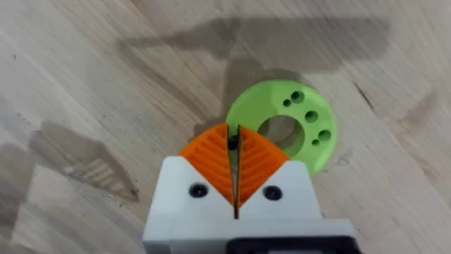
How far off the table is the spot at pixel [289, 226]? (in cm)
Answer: It's 13.7 cm up.
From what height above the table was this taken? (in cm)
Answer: It's 21.2 cm up.
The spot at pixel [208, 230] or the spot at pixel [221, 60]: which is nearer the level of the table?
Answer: It's the spot at pixel [221, 60].
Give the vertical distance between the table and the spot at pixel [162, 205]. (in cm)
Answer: It's 12.0 cm up.
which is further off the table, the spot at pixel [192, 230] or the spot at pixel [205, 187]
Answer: It's the spot at pixel [192, 230].
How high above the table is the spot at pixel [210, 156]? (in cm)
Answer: Its height is 8.4 cm.
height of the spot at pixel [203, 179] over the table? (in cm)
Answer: It's 10.4 cm up.
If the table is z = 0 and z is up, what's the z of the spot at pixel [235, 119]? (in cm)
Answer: Its height is 3.9 cm.
